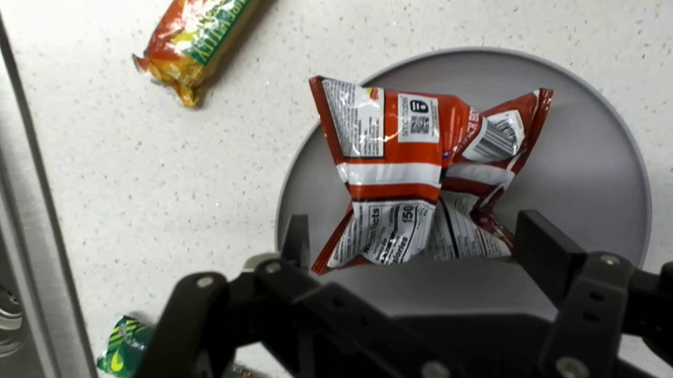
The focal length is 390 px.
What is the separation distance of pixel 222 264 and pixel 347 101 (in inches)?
6.43

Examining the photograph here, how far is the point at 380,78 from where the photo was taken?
0.840 ft

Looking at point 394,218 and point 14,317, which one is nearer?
point 394,218

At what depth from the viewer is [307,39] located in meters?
0.26

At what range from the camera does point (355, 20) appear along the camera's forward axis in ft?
0.83

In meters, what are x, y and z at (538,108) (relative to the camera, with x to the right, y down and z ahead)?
(0.115, -0.046, 0.222)

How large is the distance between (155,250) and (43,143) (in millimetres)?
108

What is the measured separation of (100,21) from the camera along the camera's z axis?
0.841 feet

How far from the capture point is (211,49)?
0.24 meters

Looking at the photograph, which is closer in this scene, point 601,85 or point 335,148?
point 335,148

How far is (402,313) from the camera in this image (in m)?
0.30

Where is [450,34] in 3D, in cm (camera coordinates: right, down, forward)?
(7.4, -10.2, 25.5)

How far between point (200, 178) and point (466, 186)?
18.4 cm

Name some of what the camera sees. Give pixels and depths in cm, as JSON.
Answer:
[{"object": "round grey plate", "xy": [583, 173], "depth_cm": 27.3}, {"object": "orange-wrapped bar", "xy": [194, 41], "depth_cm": 23.4}, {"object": "red-and-white foil snack bag", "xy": [400, 173], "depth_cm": 21.3}, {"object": "green-wrapped snack bar", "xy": [125, 347], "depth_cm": 29.1}]

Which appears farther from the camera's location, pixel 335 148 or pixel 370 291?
pixel 370 291

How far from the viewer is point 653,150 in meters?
0.27

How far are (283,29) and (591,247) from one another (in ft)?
0.89

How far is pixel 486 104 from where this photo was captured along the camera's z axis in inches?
10.31
